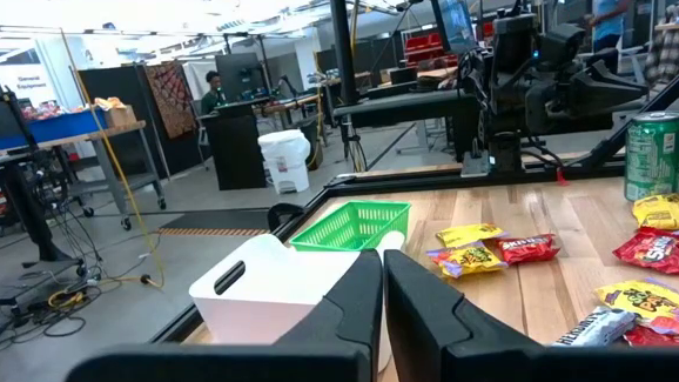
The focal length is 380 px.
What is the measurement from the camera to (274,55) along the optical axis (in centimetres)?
536.2

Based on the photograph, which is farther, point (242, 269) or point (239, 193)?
point (239, 193)

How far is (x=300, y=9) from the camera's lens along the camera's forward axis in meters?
5.15

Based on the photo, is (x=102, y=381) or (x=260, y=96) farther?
(x=260, y=96)

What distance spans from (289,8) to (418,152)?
2649mm

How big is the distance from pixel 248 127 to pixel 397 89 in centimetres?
343.7

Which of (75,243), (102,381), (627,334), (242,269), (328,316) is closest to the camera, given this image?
(102,381)

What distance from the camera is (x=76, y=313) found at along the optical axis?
253.1cm

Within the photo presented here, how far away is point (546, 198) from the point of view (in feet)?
2.00

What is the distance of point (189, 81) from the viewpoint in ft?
18.02

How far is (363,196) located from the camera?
0.80 meters

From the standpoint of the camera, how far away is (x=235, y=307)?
338 mm

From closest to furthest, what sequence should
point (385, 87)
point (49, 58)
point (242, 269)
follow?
point (242, 269) → point (385, 87) → point (49, 58)

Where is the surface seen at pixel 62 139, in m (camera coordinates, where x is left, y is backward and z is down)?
(2.113, -2.933, -0.395)

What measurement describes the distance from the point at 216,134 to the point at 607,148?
4.46 metres

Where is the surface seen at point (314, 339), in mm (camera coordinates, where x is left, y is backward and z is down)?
(4, -59, 23)

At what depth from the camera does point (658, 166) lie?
485mm

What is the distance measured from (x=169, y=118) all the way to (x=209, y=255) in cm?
292.5

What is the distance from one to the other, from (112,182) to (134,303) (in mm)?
2357

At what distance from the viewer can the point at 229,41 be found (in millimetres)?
5319

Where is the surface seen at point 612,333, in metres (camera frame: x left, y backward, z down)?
(-0.222, -0.299, 0.115)

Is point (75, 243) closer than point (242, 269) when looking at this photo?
No

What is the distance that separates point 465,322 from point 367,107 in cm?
114.2
